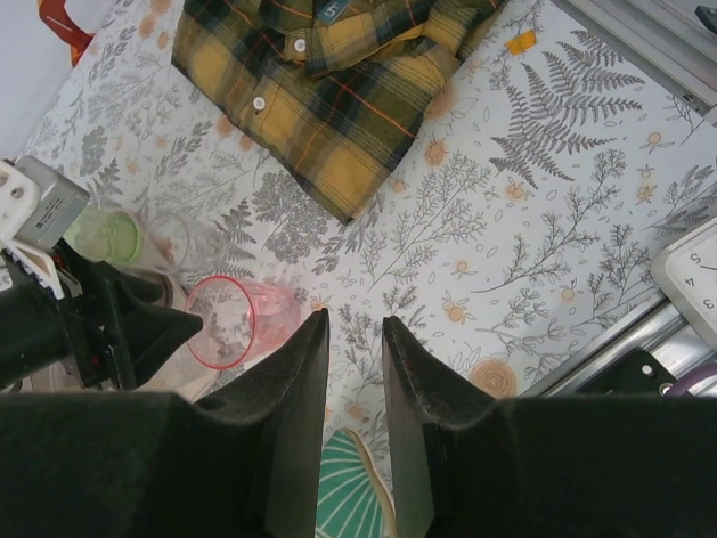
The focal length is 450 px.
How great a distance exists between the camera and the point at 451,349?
0.40 meters

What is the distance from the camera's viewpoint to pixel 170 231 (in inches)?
21.52

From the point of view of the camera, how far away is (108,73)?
23.92 inches

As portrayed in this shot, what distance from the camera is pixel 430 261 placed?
0.41 meters

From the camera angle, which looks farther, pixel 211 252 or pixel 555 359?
pixel 211 252

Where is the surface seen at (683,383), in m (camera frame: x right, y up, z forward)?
(0.238, -0.084, 0.324)

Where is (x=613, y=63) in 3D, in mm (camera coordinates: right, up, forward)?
(205, 166, 355)

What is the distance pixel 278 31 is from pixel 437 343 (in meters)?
0.34

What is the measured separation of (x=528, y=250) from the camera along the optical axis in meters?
0.38

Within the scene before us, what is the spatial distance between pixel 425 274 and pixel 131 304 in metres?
0.24

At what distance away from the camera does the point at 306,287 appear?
465 mm

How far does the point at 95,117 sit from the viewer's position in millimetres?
617

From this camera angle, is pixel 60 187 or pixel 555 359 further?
pixel 555 359

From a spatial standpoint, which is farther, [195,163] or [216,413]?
[195,163]

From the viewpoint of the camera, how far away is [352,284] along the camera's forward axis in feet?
1.45

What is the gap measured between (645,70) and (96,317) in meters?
0.45

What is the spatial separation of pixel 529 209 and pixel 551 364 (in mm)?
130

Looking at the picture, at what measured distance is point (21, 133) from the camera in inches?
27.37

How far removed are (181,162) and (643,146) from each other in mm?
483

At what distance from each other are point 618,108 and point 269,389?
1.247 feet

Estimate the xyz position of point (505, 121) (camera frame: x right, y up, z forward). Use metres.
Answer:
(0.128, 0.129, 0.388)

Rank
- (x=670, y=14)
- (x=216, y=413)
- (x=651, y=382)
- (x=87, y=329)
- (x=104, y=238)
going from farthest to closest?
(x=104, y=238) → (x=670, y=14) → (x=651, y=382) → (x=87, y=329) → (x=216, y=413)

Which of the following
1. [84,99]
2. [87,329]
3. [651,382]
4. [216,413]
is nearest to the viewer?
[216,413]
